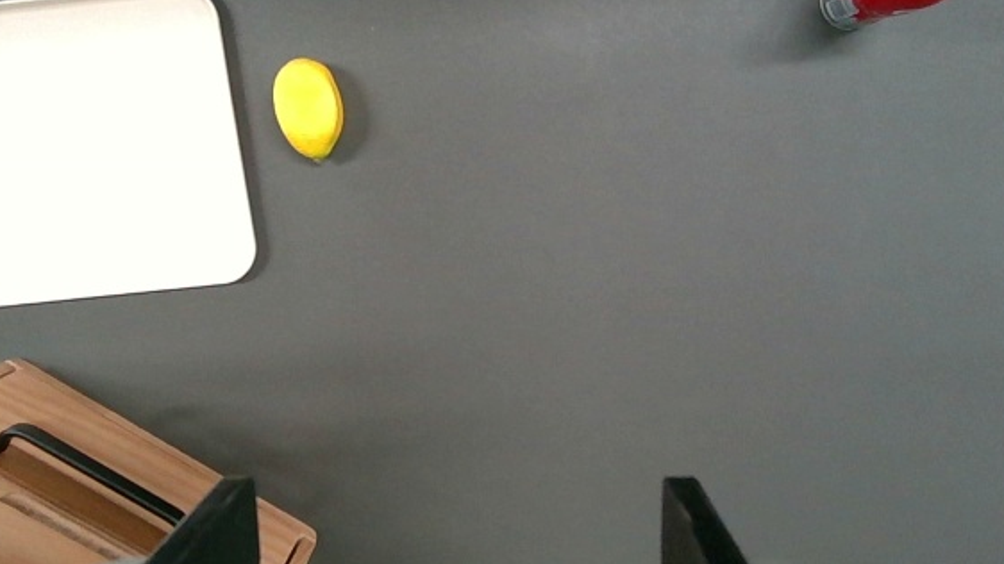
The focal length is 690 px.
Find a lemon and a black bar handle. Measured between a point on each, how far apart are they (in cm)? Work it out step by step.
Lemon: at (306, 97), depth ≈ 57.3 cm
Black bar handle: at (29, 432), depth ≈ 56.0 cm
Difference across the image ≈ 35.8 cm
Depth difference = 57.3 - 56.0 = 1.3 cm
Distance = √(difference across the image² + depth difference²) = √(35.8² + 1.3²) = 35.8 cm
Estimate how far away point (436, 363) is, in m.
0.658
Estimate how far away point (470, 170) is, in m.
0.626
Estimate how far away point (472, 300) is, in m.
0.647
